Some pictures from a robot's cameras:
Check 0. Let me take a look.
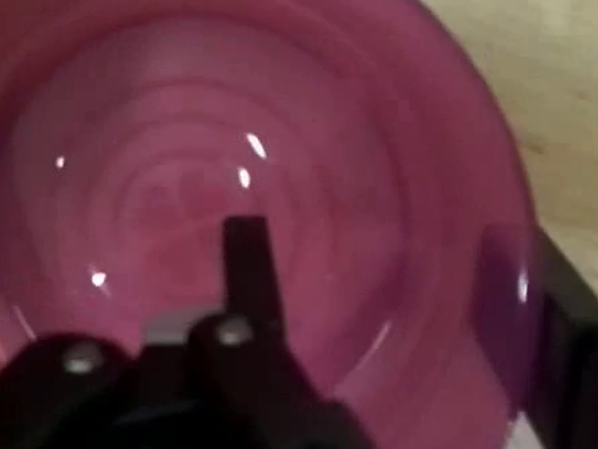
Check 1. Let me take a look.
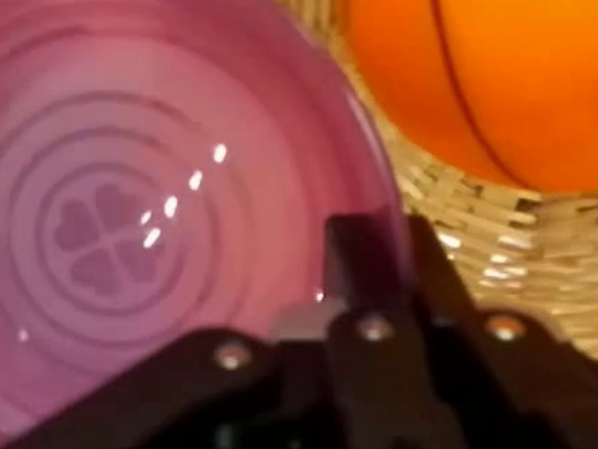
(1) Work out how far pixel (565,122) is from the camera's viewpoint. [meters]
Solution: Approximately 0.188 m
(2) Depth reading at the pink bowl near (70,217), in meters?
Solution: Approximately 0.184 m
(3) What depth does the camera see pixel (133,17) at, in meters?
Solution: Approximately 0.168 m
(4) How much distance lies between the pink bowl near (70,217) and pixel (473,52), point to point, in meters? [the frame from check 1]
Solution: Approximately 0.081 m
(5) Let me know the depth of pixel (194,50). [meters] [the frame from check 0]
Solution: Approximately 0.176 m
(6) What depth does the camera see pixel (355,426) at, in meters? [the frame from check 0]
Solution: Approximately 0.101 m
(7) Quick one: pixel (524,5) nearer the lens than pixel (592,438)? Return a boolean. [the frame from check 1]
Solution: False
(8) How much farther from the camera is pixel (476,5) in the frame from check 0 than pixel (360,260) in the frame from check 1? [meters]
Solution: 0.038 m
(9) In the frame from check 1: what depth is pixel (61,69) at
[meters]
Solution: Approximately 0.174 m
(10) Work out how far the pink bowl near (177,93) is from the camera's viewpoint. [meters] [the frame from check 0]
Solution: Approximately 0.179 m
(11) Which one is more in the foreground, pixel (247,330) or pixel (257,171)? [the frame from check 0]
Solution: Pixel (247,330)
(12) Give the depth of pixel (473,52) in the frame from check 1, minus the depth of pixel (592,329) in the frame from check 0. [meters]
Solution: 0.048 m
